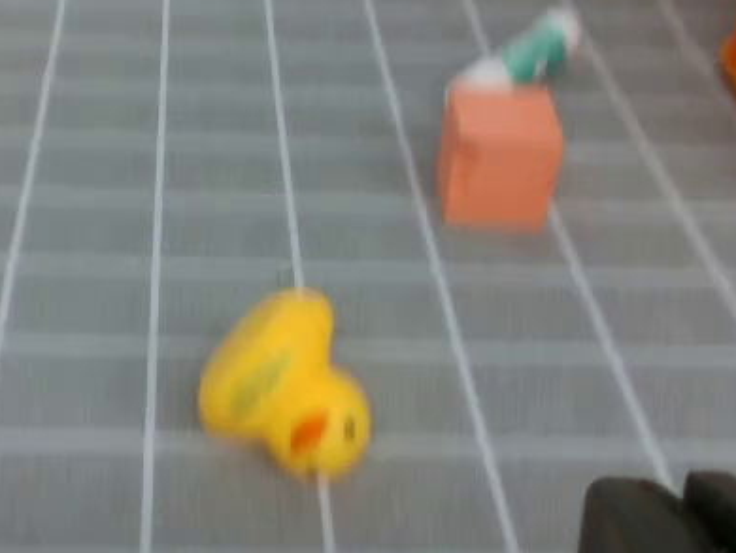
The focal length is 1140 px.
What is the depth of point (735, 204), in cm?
43.5
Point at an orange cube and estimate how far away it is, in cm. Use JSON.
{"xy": [499, 155], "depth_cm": 40.0}
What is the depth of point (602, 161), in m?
0.456
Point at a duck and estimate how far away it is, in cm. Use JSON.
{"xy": [285, 384], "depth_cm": 30.7}
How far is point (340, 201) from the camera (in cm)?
42.9
